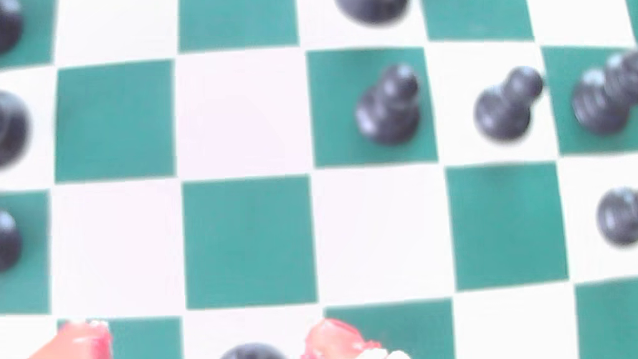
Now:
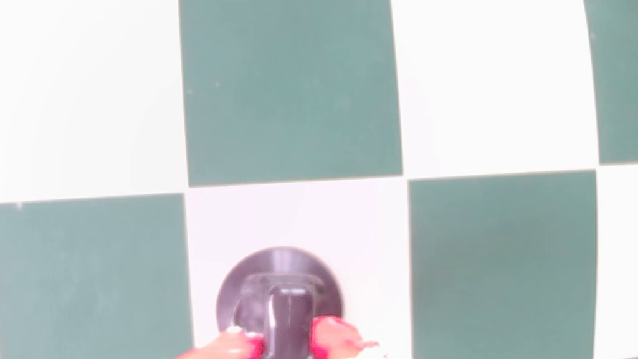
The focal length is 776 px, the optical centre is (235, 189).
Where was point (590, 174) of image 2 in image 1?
[448, 300]
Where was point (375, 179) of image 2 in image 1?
[302, 305]
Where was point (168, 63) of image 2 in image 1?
[174, 234]
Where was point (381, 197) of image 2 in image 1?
[307, 316]
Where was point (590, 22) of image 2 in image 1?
[450, 198]
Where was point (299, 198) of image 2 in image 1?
[254, 317]
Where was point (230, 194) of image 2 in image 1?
[211, 315]
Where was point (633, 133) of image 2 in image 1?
[482, 269]
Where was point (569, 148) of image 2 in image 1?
[433, 282]
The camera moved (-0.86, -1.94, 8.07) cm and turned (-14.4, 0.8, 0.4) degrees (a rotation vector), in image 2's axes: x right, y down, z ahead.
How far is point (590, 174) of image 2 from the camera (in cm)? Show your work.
Same point in image 1: (448, 300)
Lens distortion: too large to triangulate
Depth ≈ 12.9 cm
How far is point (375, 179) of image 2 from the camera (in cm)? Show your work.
Same point in image 1: (302, 305)
Lens distortion: small
Corrected for the turn = (302, 305) rotated by (14.4, -0.8, -0.4) degrees = (291, 108)
Parallax in x = 291 − 375 = -84 px
Pixels from centre = 291 − 235 = 56 px
Depth = (focal length × move right − pixels from centre × move ahead) / parallax = (776 × (-0.86) − 56 × 8.07) / (-84) = (-667.36 − 451.92) / (-84) = -1119.28 / (-84) = 13.3 cm
